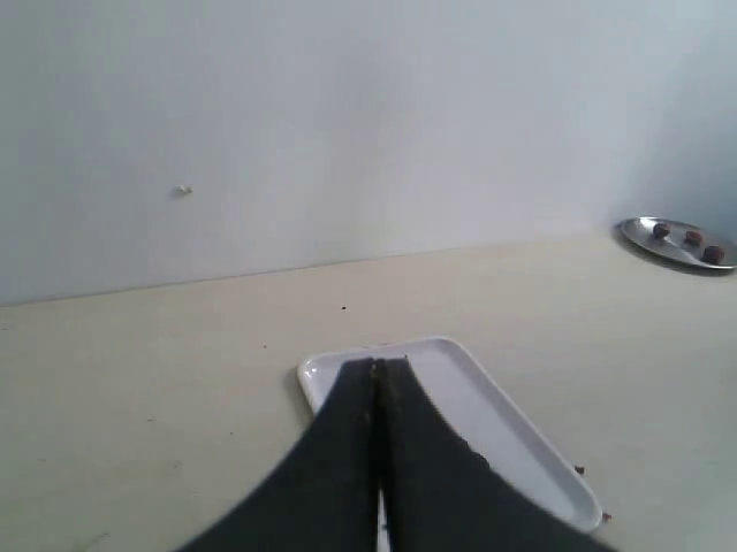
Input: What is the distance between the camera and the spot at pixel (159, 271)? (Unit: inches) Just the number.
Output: 27.2
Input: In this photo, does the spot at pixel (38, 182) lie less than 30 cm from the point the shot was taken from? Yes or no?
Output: no
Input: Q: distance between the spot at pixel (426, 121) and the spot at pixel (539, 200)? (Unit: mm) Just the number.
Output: 282
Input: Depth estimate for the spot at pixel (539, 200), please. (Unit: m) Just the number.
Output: 0.923
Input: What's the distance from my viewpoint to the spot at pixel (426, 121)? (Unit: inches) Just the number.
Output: 29.4
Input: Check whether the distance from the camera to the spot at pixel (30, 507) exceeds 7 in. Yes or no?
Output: yes
